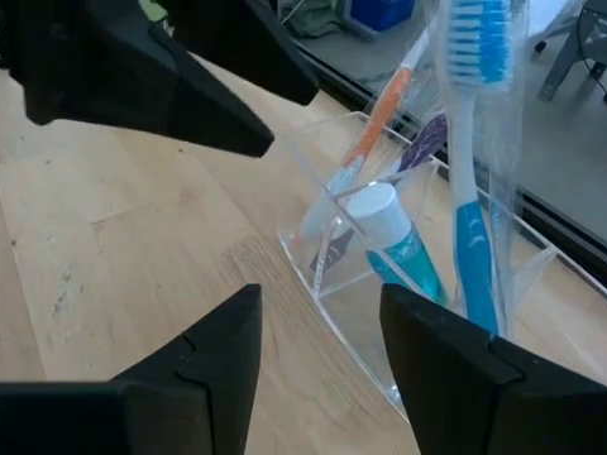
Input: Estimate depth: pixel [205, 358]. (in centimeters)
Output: 6.5
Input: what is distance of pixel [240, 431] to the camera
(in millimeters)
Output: 81
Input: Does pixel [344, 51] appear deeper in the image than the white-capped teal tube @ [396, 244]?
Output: yes
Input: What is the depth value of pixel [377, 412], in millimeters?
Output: 198
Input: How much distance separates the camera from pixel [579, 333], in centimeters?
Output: 24.0
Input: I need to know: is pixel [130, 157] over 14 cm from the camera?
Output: yes
